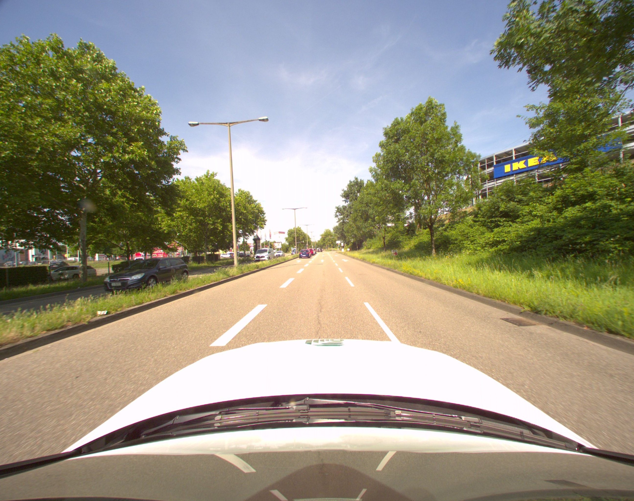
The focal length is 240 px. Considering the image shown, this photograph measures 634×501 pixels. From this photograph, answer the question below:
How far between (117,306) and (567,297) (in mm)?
10060

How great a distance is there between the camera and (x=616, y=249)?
8540mm

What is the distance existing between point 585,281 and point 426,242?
2274cm

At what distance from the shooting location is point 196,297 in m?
7.95

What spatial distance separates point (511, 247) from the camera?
1230cm

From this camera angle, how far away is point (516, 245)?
39.2 feet

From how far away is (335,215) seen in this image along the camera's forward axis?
70.6 meters

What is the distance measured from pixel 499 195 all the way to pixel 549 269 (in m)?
11.3

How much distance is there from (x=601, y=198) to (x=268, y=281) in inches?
665

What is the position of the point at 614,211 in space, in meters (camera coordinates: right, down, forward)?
(13.54, -1.73, 10.96)

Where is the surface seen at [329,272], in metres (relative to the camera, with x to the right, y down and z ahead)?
(0.51, 1.51, 15.41)

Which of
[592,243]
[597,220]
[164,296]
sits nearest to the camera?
[164,296]

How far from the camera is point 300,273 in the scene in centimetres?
1526

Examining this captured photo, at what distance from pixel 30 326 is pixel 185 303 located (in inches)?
120

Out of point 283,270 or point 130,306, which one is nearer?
point 130,306

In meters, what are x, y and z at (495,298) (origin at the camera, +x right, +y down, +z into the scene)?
(4.50, 1.25, 6.14)

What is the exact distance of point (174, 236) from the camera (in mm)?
40011

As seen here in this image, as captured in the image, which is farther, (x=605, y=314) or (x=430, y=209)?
(x=430, y=209)

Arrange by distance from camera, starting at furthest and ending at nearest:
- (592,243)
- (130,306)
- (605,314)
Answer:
(592,243)
(130,306)
(605,314)

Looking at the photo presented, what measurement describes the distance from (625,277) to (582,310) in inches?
168

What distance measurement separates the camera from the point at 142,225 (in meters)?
27.8

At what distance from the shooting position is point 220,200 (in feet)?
87.1

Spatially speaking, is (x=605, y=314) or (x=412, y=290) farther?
(x=412, y=290)
